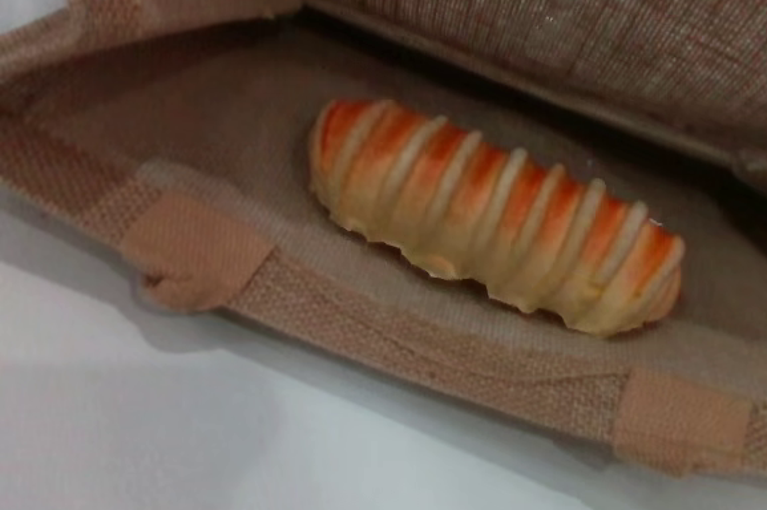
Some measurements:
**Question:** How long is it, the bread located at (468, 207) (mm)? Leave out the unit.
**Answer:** 139

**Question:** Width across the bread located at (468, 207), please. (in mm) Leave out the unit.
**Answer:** 50

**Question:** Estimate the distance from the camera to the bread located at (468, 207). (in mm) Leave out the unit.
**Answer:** 272

